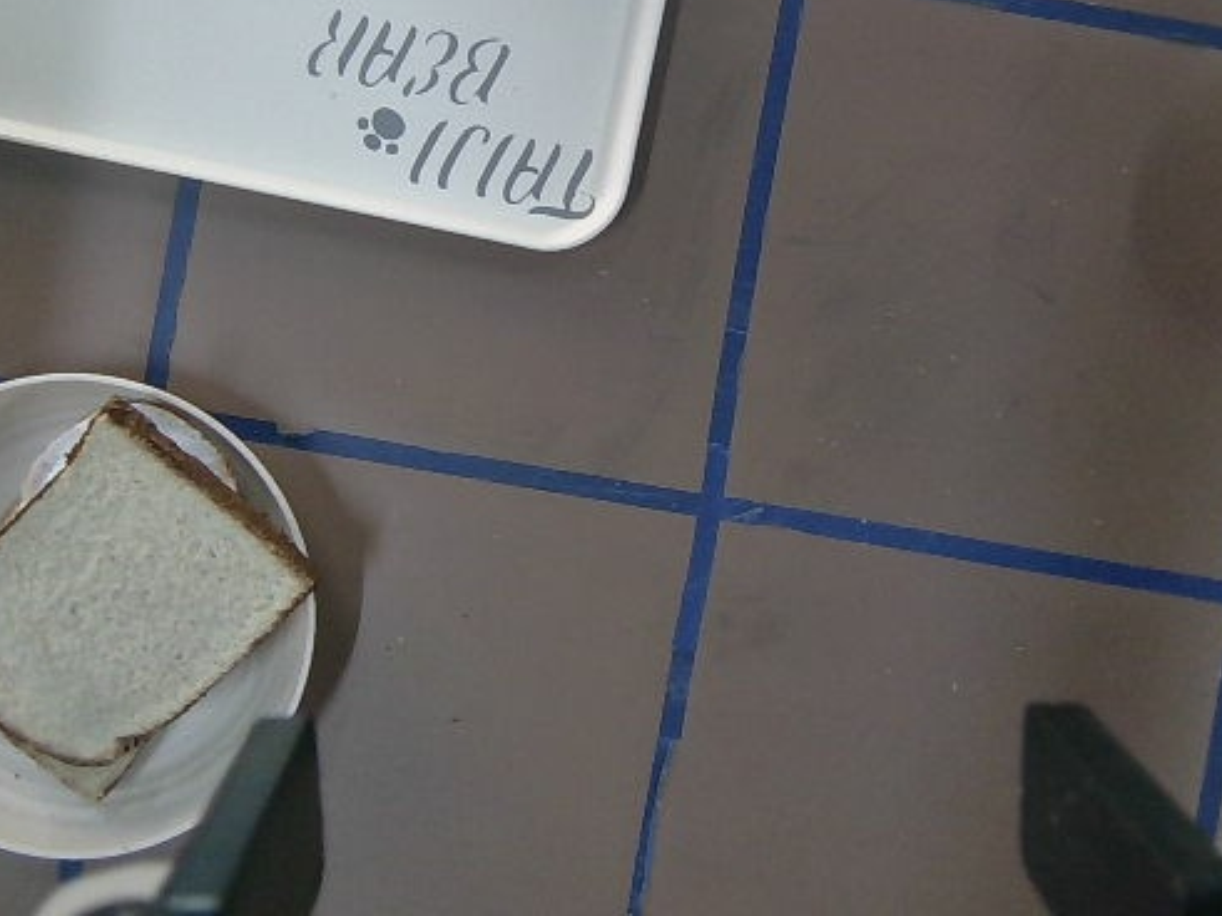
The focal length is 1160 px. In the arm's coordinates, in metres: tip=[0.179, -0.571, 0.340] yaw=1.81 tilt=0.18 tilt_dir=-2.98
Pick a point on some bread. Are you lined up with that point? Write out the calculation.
Bread: pixel (133, 581)
Going straight down, the gripper lands at: (598, 507)
Offset right in the image ≈ -0.185 m
Offset up in the image ≈ -0.022 m
Image right, in the arm's axes = (cos(yaw), sin(yaw)) = (cos(1.81), sin(1.81)) = (-0.237, 0.972)
Image up, in the arm's axes = (-sin(yaw), cos(yaw)) = (-0.972, -0.237)
Move = offset right × image right + offset up × image up = -0.185 × (-0.237, 0.972) + (-0.022) × (-0.972, -0.237) = (0.065, -0.175) m
Target = tip + move = (0.179, -0.571) + (0.065, -0.175) = (0.244, -0.746) m
Distance to move = √(0.065² + (-0.175)²) = 0.187 m
Lined up (within 0.02 m)? 0.187 ≥ 0.02, so no
